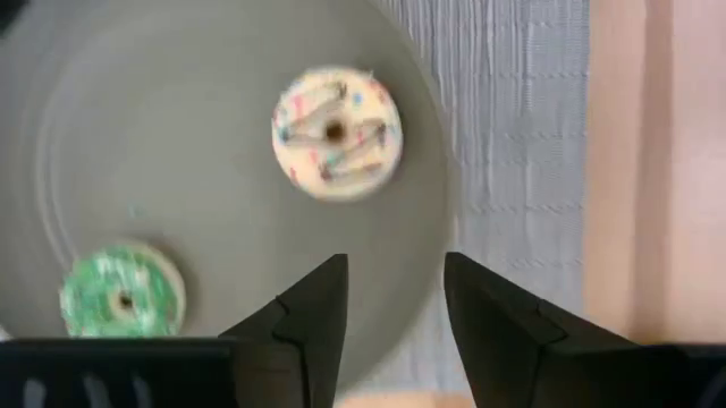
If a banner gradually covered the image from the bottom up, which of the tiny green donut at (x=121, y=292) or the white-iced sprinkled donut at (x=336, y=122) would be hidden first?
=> The tiny green donut
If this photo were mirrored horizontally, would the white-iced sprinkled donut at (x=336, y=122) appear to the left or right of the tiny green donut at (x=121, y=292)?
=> Left
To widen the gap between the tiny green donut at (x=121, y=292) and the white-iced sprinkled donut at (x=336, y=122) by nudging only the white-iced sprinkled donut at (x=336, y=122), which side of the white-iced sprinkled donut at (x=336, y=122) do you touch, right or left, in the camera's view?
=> Left
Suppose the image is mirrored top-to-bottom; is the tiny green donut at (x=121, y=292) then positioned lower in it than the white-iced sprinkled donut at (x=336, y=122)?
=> No
